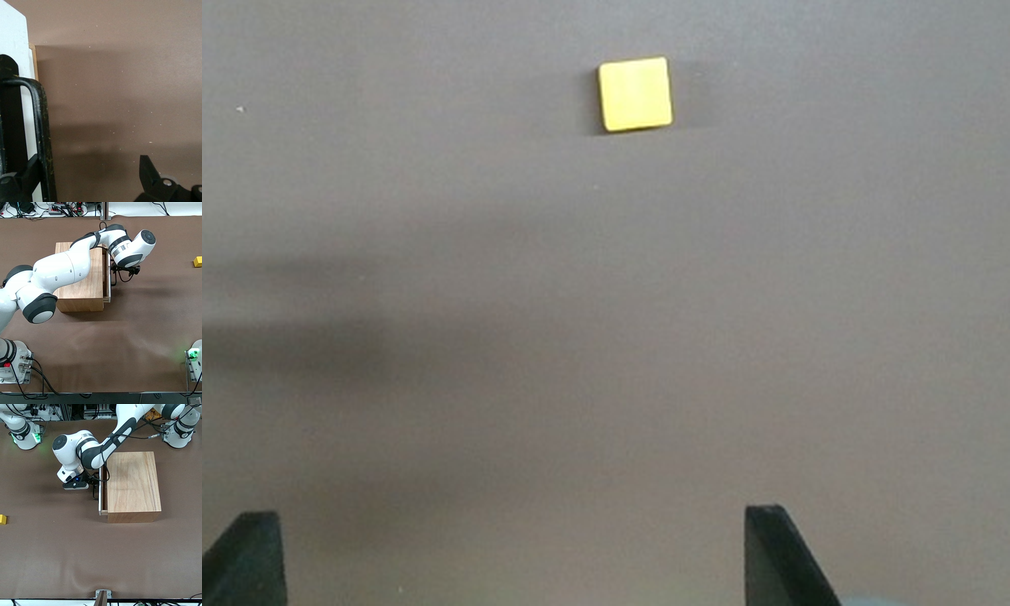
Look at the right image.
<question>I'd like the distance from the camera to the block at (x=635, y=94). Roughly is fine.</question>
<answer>About 60 centimeters.</answer>
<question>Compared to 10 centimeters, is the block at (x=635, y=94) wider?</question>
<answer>No.</answer>
